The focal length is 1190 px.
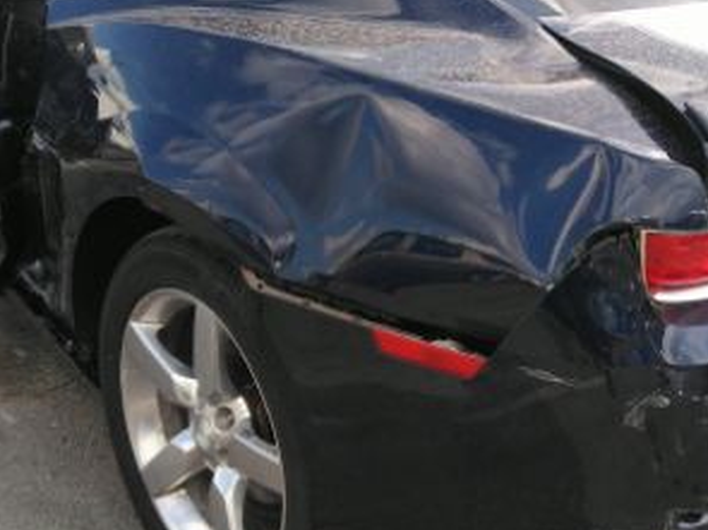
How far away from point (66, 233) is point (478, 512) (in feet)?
4.08

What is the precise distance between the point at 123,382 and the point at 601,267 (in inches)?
49.3

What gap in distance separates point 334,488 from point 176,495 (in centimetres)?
65

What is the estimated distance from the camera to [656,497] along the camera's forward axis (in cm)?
171

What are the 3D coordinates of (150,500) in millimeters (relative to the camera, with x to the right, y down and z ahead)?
(-420, 486, 2561)

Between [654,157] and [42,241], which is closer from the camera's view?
[654,157]

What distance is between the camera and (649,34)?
80.4 inches

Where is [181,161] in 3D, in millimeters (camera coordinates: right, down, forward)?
(-310, -187, 2166)

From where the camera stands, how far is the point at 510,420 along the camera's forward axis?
174 centimetres

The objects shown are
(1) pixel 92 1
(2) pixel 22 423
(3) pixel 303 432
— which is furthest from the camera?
(2) pixel 22 423

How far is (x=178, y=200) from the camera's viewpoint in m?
2.17

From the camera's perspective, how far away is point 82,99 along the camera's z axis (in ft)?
8.30

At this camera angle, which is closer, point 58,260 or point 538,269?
point 538,269

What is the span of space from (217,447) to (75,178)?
0.65 m

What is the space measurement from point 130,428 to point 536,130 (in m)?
1.25

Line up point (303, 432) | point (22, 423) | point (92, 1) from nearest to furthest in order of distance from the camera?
point (303, 432) < point (92, 1) < point (22, 423)

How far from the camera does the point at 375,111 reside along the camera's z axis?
1.88 meters

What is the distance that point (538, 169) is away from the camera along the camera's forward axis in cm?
170

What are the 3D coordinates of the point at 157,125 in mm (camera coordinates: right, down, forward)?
(-368, -263, 2256)

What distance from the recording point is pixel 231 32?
7.29 ft

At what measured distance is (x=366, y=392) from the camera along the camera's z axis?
6.19 ft

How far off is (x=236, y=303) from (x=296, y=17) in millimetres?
547

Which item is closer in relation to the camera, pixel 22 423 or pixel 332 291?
pixel 332 291
